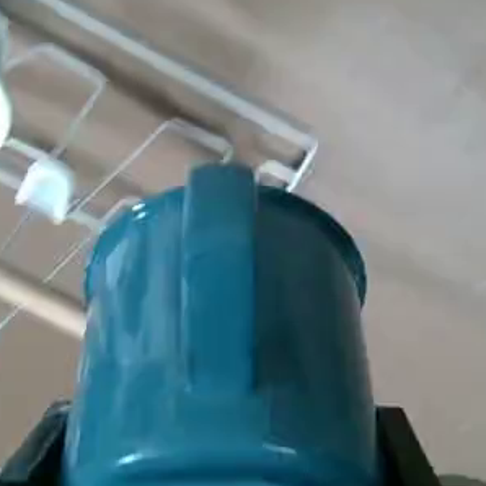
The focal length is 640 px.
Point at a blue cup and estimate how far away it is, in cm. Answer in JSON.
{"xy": [224, 481], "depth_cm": 10.8}
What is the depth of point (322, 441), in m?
0.112
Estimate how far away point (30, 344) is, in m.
0.520
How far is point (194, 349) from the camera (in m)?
0.113
